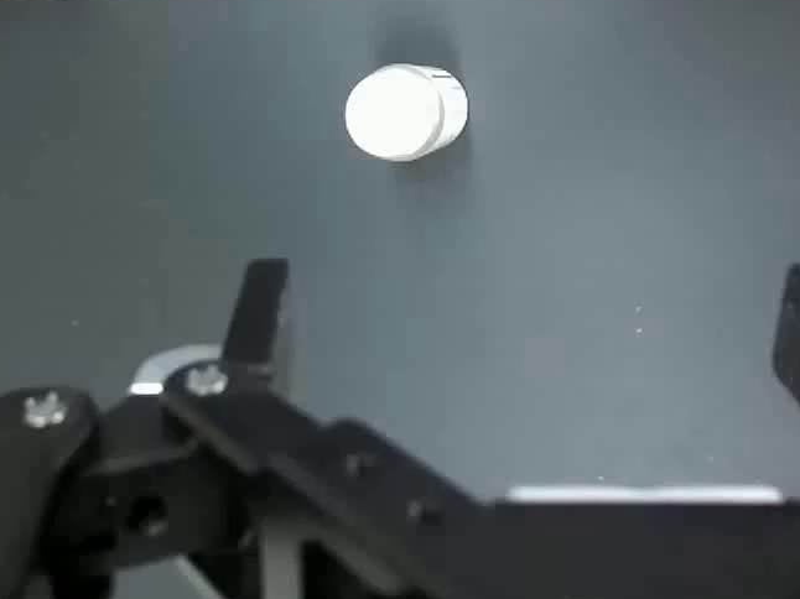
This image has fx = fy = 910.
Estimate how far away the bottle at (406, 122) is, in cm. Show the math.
True span ≈ 4.9 cm
Endpoints: (406, 63), (406, 161)
Apparent span = 161 − 63 = 98 px
Distance = focal length × true span ÷ apparent span = 910 × 4.9 ÷ 98 = 45.5 cm
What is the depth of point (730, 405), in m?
0.529
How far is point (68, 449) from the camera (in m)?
0.100
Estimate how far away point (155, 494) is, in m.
0.112
